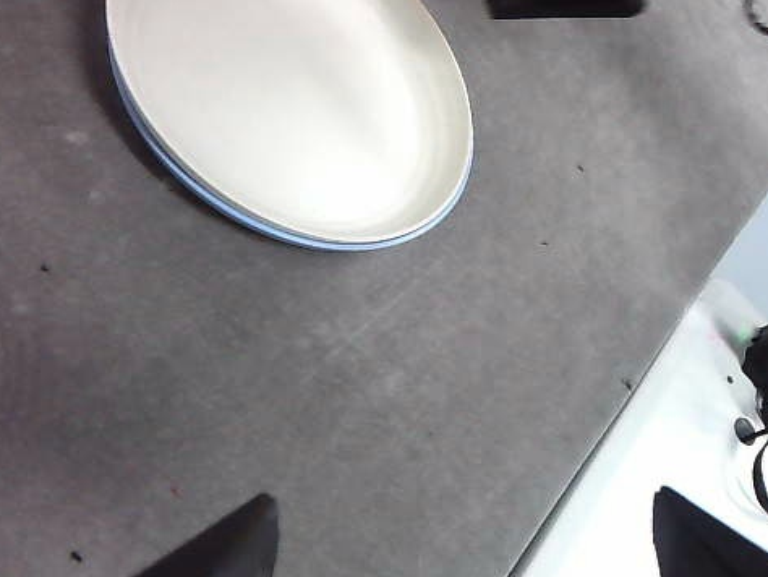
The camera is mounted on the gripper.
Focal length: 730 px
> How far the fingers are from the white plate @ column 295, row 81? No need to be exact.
0.36 m.
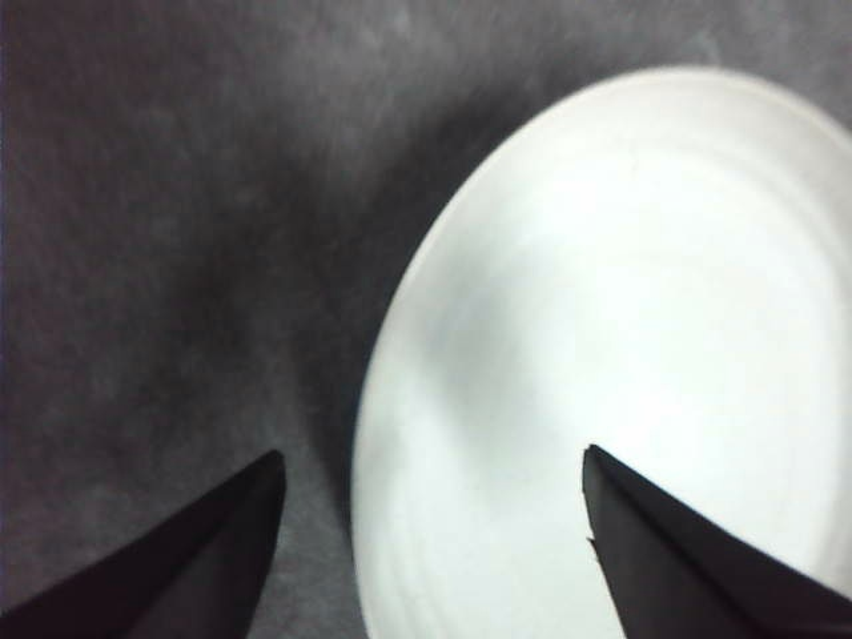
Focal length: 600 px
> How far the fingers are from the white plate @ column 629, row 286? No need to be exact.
0.10 m.
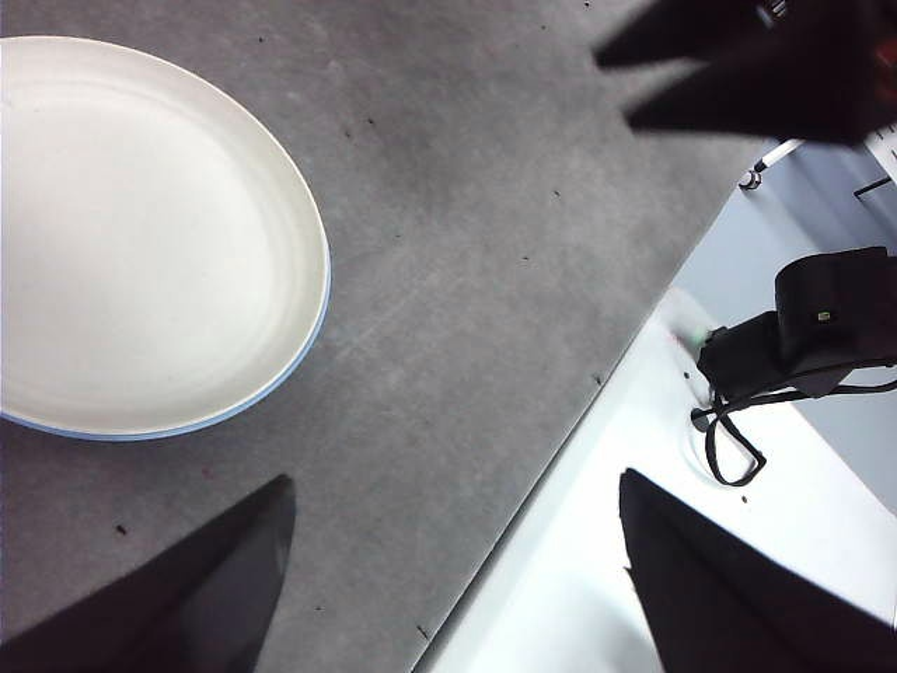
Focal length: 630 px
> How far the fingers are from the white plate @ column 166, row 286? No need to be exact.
0.25 m.
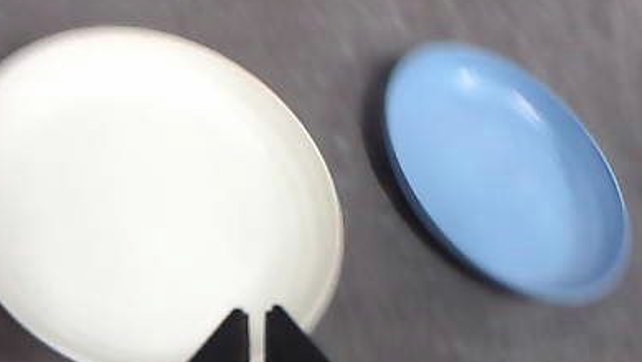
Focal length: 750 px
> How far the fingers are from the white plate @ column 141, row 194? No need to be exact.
0.28 m.
